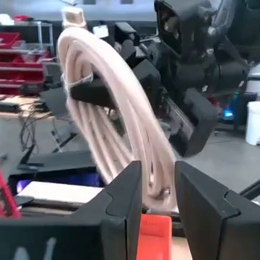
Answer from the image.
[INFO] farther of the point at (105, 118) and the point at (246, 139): The point at (246, 139).
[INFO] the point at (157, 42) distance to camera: 251 mm.
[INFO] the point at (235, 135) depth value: 3824 mm.
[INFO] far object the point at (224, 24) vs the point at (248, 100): The point at (248, 100).
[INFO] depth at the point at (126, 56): 241 mm.
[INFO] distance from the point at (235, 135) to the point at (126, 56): 4000 mm.
